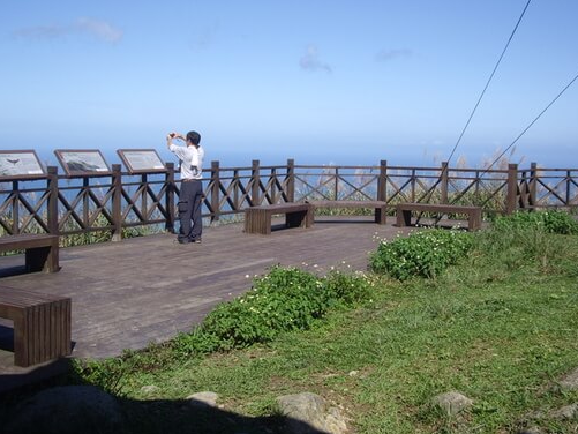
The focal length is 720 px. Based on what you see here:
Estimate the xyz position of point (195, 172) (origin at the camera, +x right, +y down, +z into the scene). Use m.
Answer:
(-1.50, -0.71, 11.56)

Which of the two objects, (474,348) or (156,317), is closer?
(474,348)

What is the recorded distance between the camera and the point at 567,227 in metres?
12.6

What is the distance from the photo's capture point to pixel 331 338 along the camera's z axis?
6345 mm

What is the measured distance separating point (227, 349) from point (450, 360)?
1836mm

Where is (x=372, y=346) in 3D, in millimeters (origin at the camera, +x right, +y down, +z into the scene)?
(682, 1065, 5951)

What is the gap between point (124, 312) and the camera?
23.1ft

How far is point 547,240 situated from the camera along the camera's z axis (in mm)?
9608

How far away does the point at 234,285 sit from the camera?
840 cm

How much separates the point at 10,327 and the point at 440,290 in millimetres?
4364

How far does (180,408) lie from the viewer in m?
4.69

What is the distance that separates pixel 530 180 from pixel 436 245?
324 inches

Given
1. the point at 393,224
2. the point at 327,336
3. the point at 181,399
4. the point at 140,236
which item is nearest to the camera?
the point at 181,399

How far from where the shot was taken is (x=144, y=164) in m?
12.5

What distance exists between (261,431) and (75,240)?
8.16 m

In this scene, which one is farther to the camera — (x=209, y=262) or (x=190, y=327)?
(x=209, y=262)

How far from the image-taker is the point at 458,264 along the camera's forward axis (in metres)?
9.23

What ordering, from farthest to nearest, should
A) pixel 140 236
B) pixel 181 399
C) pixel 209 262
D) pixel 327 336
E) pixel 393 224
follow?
pixel 393 224 > pixel 140 236 > pixel 209 262 > pixel 327 336 > pixel 181 399

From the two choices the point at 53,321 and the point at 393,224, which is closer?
the point at 53,321

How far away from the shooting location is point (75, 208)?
11.2 meters

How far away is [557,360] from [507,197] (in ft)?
37.3

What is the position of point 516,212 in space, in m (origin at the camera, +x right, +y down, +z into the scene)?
(4.29, -0.08, 13.62)

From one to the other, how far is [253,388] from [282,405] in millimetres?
590
